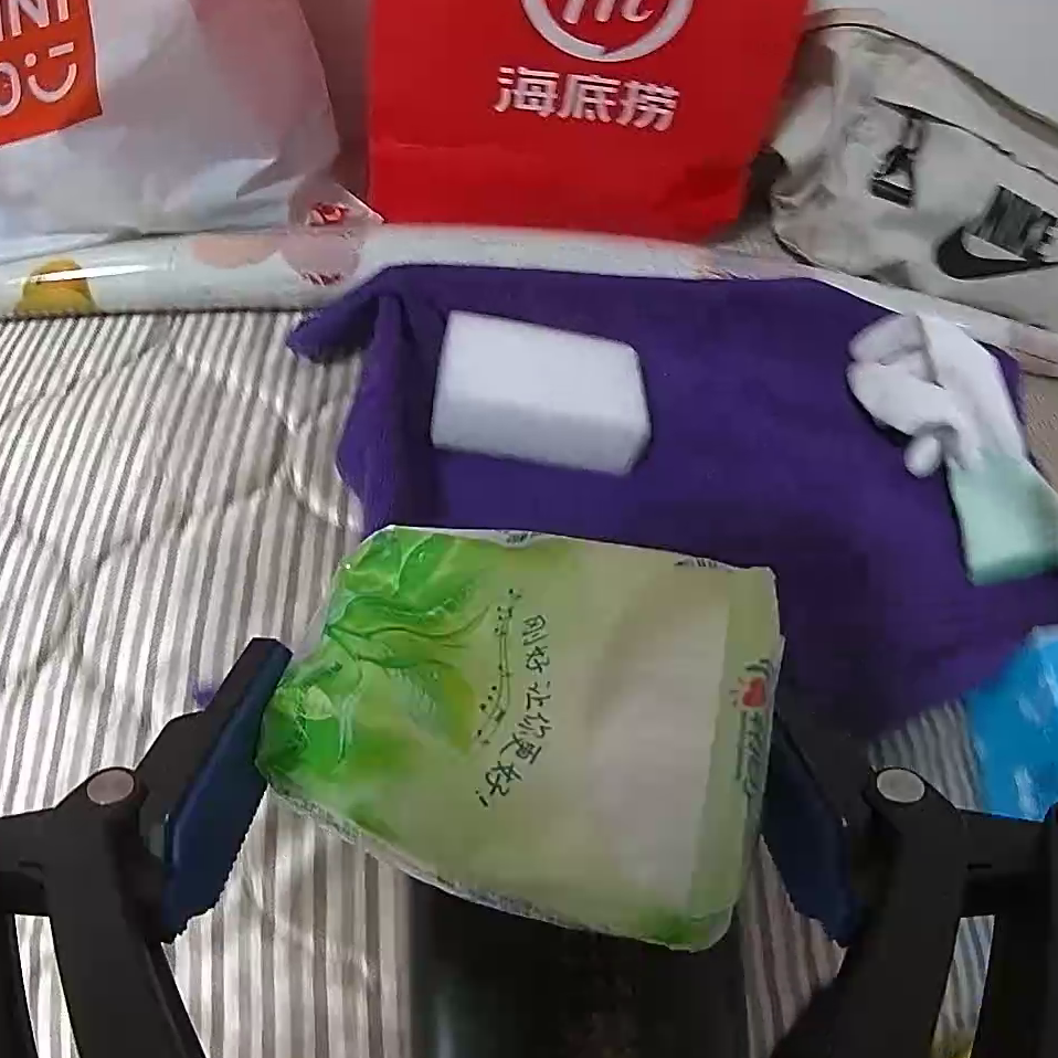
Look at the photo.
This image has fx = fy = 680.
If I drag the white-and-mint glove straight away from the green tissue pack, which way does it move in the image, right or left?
Right
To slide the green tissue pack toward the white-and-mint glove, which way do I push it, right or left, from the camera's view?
Right
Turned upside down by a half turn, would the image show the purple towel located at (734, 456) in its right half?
No
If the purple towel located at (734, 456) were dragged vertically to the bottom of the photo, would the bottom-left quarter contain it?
No
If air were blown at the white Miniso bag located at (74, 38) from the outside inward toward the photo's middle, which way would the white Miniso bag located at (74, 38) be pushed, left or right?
Right
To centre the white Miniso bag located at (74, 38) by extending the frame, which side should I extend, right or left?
Left
